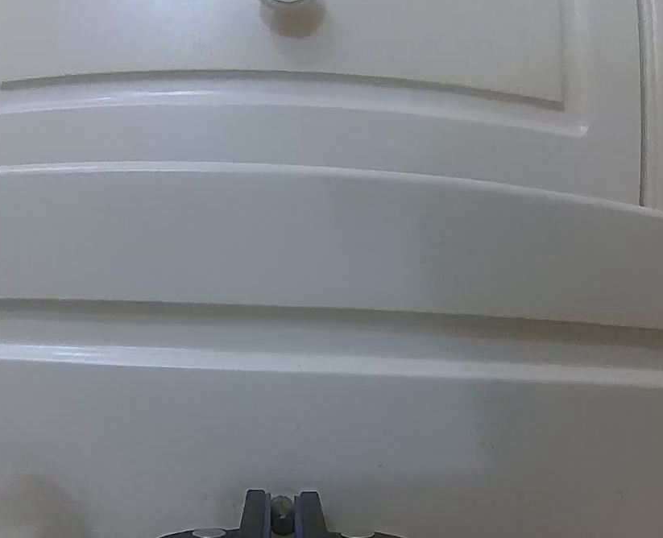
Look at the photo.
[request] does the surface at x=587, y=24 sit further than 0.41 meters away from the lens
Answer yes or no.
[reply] No
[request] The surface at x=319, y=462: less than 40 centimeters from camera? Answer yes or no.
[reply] Yes
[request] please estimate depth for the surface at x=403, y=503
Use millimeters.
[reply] The range from the camera to the surface at x=403, y=503 is 165 millimeters.
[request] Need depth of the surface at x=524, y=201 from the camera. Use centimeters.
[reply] The camera sees the surface at x=524, y=201 at a depth of 15.3 centimeters.
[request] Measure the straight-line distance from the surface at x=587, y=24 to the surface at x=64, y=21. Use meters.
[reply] Between the surface at x=587, y=24 and the surface at x=64, y=21, the distance is 0.280 meters.
